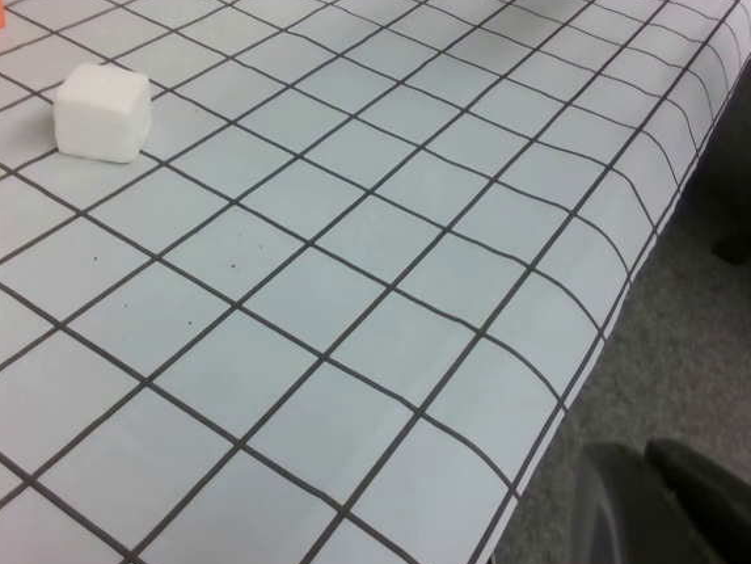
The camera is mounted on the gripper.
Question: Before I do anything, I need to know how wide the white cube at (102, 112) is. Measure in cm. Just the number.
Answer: 4.5

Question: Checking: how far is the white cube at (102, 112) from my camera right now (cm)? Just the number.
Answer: 34.7

